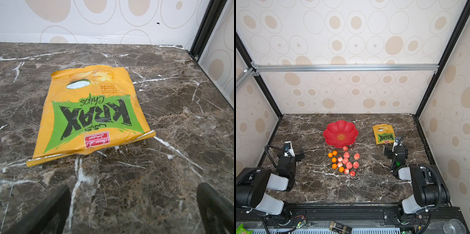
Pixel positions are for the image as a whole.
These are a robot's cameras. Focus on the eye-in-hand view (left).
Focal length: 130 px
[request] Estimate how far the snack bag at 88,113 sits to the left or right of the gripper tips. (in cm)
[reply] 6.9 left
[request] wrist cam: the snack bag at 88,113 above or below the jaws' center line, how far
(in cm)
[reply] 0.3 up
